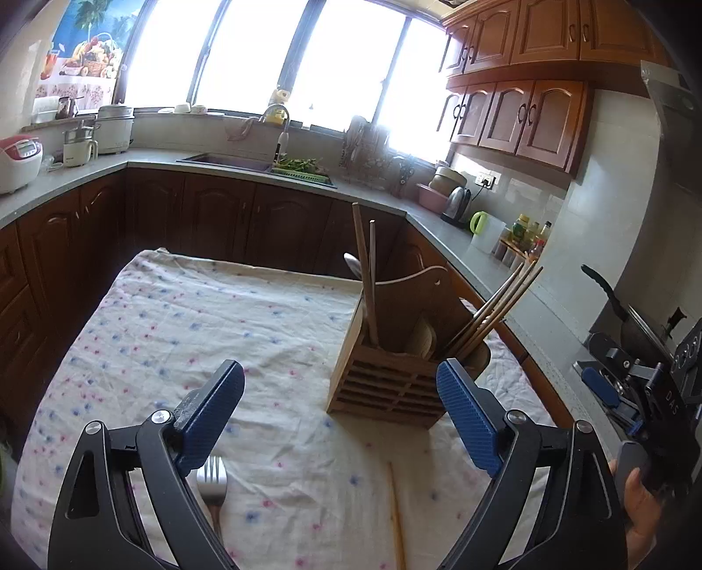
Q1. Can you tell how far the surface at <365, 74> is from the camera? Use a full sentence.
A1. The camera sees the surface at <365, 74> at a depth of 144.7 cm.

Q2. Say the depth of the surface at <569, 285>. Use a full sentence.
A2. The surface at <569, 285> appears at a camera distance of 65.1 cm.

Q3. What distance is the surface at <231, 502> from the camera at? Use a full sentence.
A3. Relative to the camera, the surface at <231, 502> sits at a depth of 17.1 cm.

